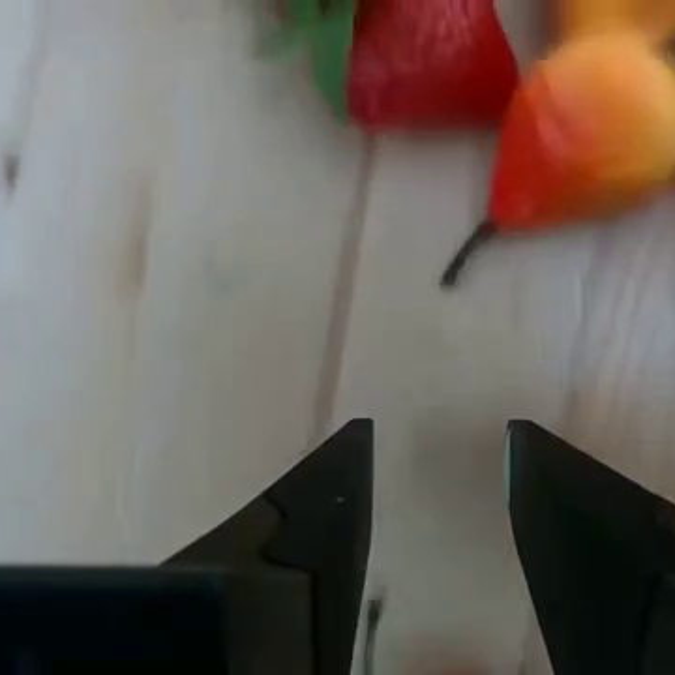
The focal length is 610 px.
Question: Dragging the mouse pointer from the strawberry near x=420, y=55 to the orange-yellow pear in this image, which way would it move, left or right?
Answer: right

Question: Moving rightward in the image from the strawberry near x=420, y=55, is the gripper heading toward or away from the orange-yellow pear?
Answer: toward

